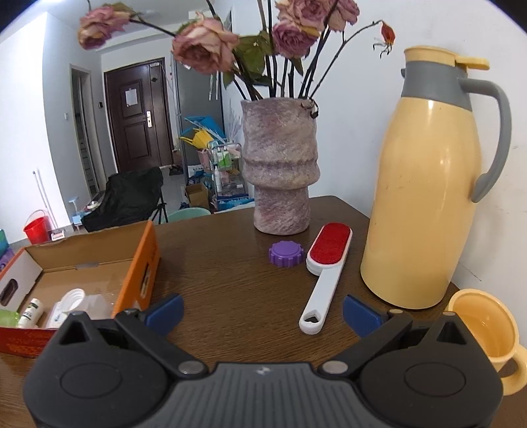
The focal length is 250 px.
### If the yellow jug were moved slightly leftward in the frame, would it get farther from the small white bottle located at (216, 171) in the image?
no

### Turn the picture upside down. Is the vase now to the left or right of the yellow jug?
right

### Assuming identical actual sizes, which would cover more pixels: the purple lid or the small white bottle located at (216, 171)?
the purple lid

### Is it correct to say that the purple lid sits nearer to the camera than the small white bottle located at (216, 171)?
yes

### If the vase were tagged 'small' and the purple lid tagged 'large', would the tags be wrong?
yes

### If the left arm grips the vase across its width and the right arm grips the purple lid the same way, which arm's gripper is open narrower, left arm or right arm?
right arm

